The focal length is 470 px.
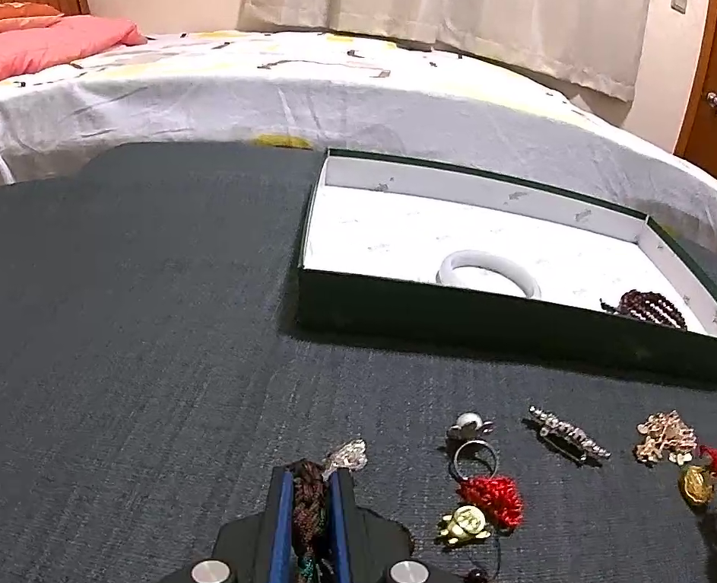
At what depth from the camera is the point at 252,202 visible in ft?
1.193

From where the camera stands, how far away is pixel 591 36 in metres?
1.605

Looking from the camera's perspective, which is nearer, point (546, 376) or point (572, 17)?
point (546, 376)

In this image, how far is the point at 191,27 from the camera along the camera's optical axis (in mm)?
1769

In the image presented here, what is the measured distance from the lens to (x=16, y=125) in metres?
0.584

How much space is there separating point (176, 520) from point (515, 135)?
1.962 feet

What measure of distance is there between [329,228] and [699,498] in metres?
0.289

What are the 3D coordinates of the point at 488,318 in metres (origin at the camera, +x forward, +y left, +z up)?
(0.232, -0.066, -0.012)

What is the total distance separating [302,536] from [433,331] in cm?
14.7

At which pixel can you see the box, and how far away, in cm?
(503, 328), 23.5 cm

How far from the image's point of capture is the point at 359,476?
0.552 ft

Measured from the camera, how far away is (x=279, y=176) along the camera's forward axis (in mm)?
423

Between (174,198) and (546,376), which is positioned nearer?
(546,376)

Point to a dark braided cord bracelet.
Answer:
(306, 538)

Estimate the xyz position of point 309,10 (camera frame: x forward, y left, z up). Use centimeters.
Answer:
(168.6, 16.9, 117.6)

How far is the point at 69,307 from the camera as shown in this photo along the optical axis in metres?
0.229

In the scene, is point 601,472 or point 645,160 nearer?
point 601,472

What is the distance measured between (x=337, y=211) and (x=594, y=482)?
0.860 feet

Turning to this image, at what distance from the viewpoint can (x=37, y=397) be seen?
0.173 meters

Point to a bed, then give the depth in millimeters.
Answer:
(236, 81), 586 millimeters
